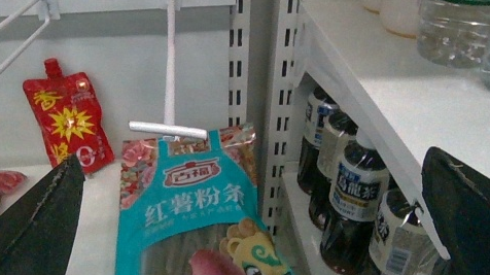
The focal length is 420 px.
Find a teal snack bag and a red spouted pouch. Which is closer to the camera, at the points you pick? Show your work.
Teal snack bag: pixel (198, 256), depth ≈ 42.1 cm
Red spouted pouch: pixel (63, 100), depth ≈ 55.7 cm
Comparison: 42.1 < 55.7
Closer to the camera: teal snack bag
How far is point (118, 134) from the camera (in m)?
0.605
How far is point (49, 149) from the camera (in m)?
0.583
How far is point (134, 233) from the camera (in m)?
0.480
